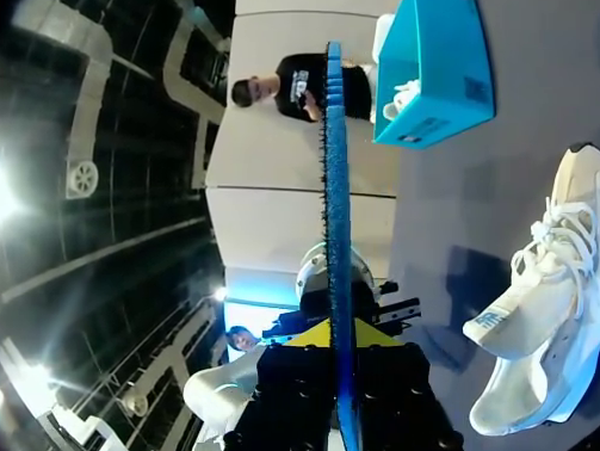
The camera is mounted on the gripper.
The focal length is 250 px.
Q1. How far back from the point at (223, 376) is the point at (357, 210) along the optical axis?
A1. 3.9 feet

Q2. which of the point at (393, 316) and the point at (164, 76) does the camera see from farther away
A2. The point at (164, 76)

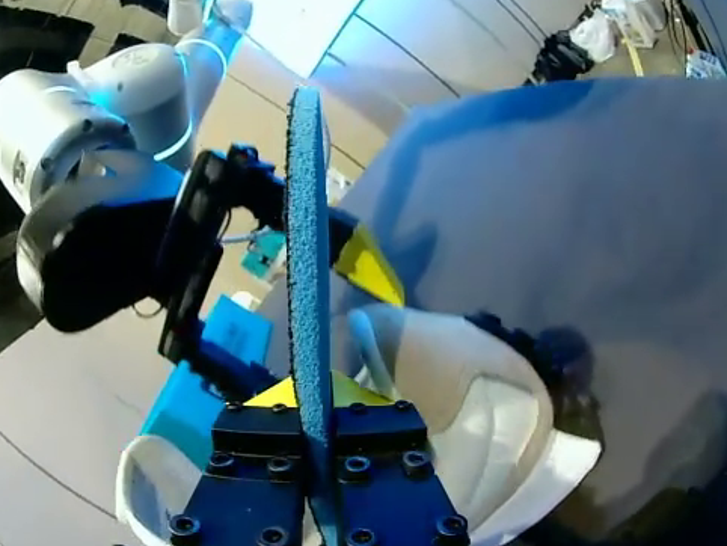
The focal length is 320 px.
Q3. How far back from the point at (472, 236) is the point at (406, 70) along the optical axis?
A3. 4.7 feet

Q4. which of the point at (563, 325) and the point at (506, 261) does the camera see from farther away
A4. The point at (506, 261)

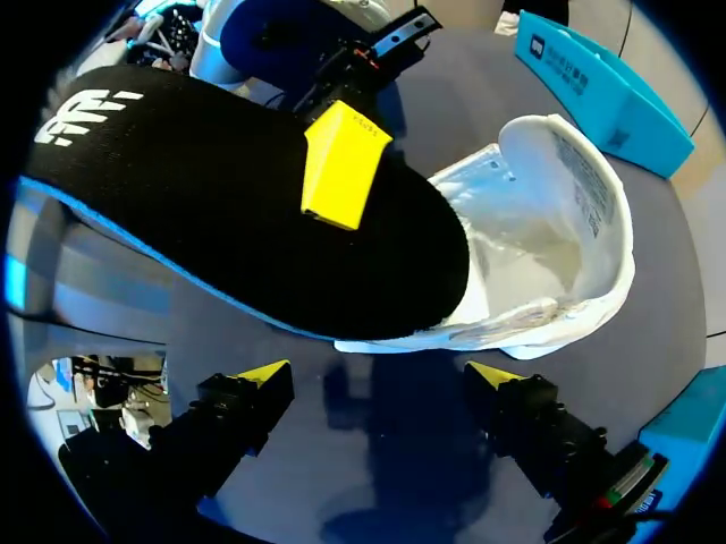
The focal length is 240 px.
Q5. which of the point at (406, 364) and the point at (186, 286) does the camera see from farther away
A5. The point at (186, 286)

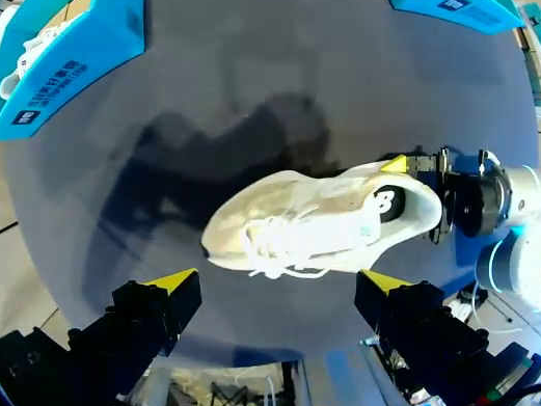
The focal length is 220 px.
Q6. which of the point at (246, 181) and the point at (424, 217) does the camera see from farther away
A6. The point at (246, 181)

